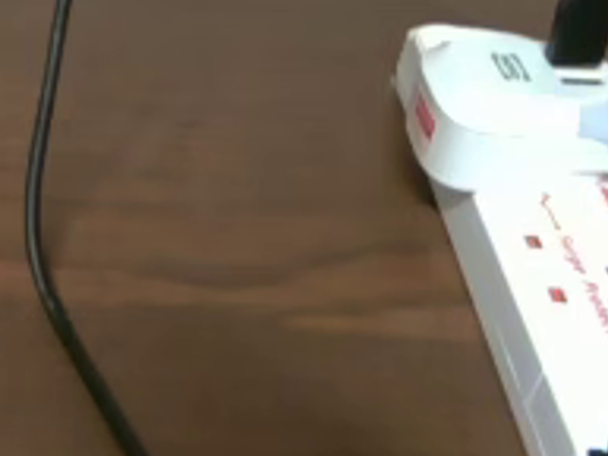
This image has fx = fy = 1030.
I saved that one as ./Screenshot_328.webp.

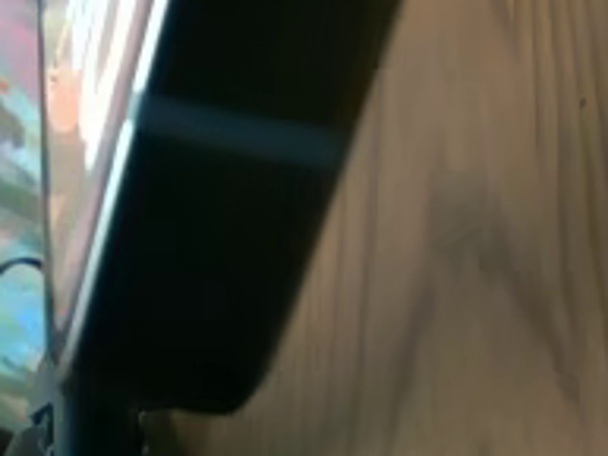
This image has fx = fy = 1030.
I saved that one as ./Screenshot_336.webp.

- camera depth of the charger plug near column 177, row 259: 0.076 m.
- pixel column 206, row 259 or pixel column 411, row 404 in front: Pixel column 206, row 259.
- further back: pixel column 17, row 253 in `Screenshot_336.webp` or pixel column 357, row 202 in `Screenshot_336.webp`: Pixel column 17, row 253 in `Screenshot_336.webp`.
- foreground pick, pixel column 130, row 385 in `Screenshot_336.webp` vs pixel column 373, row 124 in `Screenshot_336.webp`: Pixel column 130, row 385 in `Screenshot_336.webp`.
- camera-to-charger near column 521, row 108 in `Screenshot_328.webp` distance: 0.329 m.
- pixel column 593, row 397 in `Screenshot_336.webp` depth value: 0.280 m.
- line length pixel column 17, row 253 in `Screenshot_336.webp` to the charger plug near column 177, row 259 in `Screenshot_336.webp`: 1.140 m.
